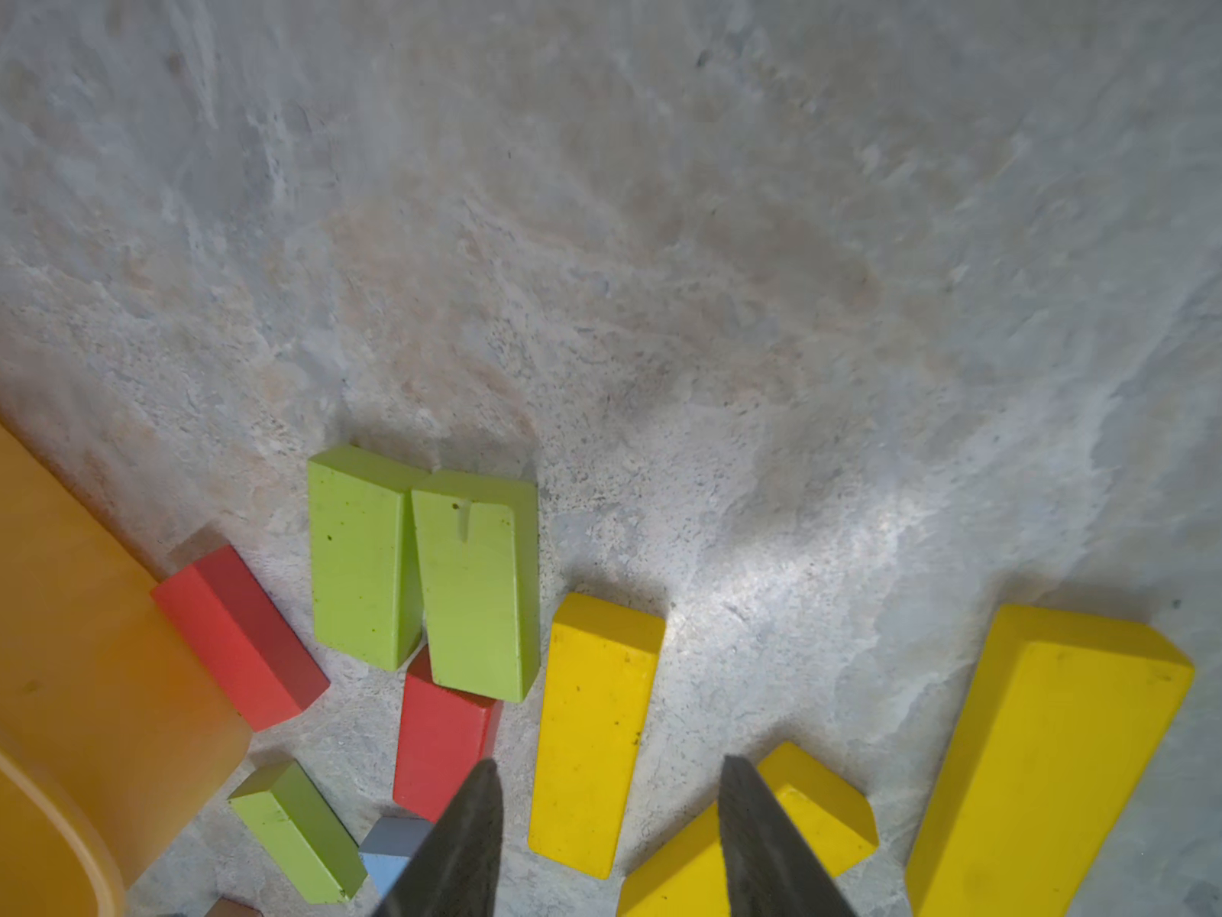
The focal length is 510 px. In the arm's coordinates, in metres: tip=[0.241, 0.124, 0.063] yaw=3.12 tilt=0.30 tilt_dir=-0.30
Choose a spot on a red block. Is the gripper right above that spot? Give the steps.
Red block: at (213, 600)
Where the gripper would land: (673, 599)
Error right in the image ≈ -0.152 m
Error up in the image ≈ -0.018 m
Image right, in the arm's axes = (cos(yaw), sin(yaw)) = (cos(3.12), sin(3.12)) = (-1.000, 0.022)
Image up, in the arm's axes = (-sin(yaw), cos(yaw)) = (-0.022, -1.000)
Move = error right × image right + error up × image up = -0.152 × (-1.000, 0.022) + (-0.018) × (-0.022, -1.000) = (0.152, 0.015) m
New position = tip + move = (0.241, 0.124) + (0.152, 0.015) = (0.393, 0.139) m
Length of the move = √(0.152² + 0.015²) = 0.153 m
Lined up (within 0.02 m)? 0.153 ≥ 0.02, so no
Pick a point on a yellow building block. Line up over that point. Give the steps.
Yellow building block: at (605, 638)
Where the gripper would land: (673, 599)
Error right in the image ≈ -0.016 m
Error up in the image ≈ -0.005 m
Image right, in the arm's axes = (cos(yaw), sin(yaw)) = (cos(3.12), sin(3.12)) = (-1.000, 0.022)
Image up, in the arm's axes = (-sin(yaw), cos(yaw)) = (-0.022, -1.000)
Move = error right × image right + error up × image up = -0.016 × (-1.000, 0.022) + (-0.005) × (-0.022, -1.000) = (0.016, 0.005) m
New position = tip + move = (0.241, 0.124) + (0.016, 0.005) = (0.257, 0.129) m
Length of the move = √(0.016² + 0.005²) = 0.017 m
Lined up already (within 0.02 m)? 0.017 < 0.02, so yes
